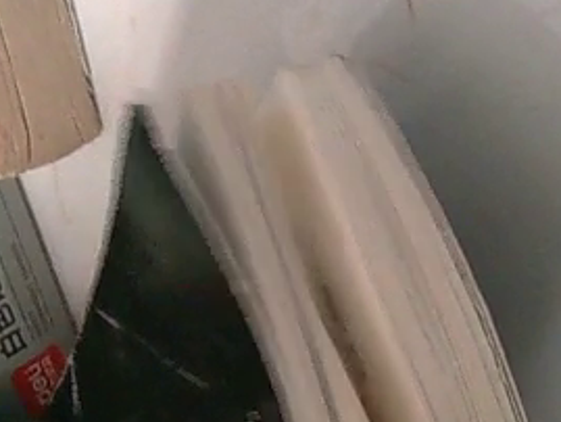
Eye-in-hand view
<question>Work out how far the surface at x=67, y=115 is from the camera's viewpoint.
Options: 100 millimetres | 60 millimetres | 36 millimetres | 167 millimetres</question>
<answer>167 millimetres</answer>
<question>Work out how far the surface at x=370, y=400 is from the camera's viewpoint.
Options: 255 millimetres | 154 millimetres | 92 millimetres</question>
<answer>92 millimetres</answer>
<question>Work out how far the surface at x=34, y=65 is from the camera's viewpoint.
Options: 76 millimetres | 160 millimetres</question>
<answer>160 millimetres</answer>
<question>Work out how far the surface at x=386, y=34 is from the camera's viewpoint.
Options: 131 millimetres | 31 millimetres | 64 millimetres</question>
<answer>131 millimetres</answer>
<question>Work out how far the surface at x=555, y=362 is from the camera's viewpoint.
Options: 138 millimetres | 228 millimetres</question>
<answer>138 millimetres</answer>
<question>Work out how far the surface at x=547, y=247 is from the camera's viewpoint.
Options: 90 millimetres | 129 millimetres</question>
<answer>129 millimetres</answer>
<question>What's the camera depth reading for the surface at x=134, y=84?
Options: 78 millimetres | 170 millimetres</question>
<answer>170 millimetres</answer>
